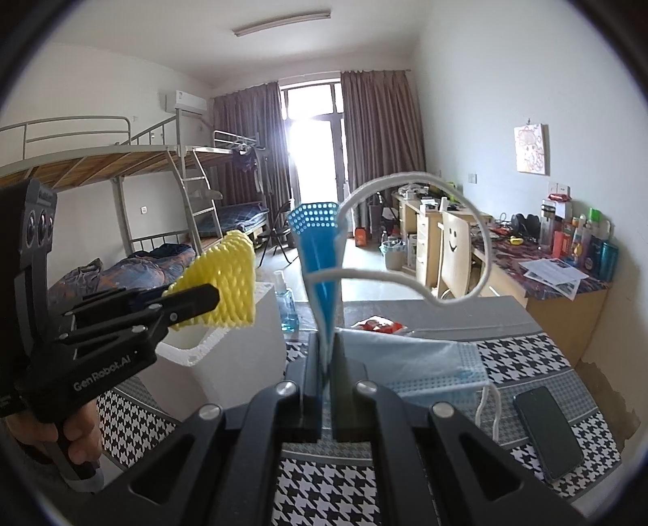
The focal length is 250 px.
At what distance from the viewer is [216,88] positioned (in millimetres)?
3027

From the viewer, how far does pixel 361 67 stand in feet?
9.018

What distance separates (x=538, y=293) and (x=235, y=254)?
29.77 inches

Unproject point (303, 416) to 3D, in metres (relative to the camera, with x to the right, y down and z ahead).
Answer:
(-0.007, 0.044, 0.069)

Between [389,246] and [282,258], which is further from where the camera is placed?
[282,258]

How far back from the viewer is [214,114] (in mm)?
3239

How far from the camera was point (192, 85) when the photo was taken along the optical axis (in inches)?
101.55

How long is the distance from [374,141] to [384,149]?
202mm

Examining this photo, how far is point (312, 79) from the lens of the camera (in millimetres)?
2955

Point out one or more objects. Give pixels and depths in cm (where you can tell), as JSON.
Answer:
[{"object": "dark phone", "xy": [547, 429]}, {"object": "blue face mask", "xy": [320, 259], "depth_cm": 9.1}, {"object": "houndstooth tablecloth", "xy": [523, 356], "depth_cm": 33.2}, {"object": "blue bottle", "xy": [286, 300], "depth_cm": 48.3}]

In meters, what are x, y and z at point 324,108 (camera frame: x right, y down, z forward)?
(-0.015, -2.644, 3.271)

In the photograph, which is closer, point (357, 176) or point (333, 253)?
point (333, 253)

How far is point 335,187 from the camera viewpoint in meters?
3.752

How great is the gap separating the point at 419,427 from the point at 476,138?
2.305m

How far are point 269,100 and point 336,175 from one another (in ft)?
5.481

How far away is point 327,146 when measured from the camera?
3.505m

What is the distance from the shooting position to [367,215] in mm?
3537

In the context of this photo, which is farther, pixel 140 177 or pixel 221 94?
pixel 221 94
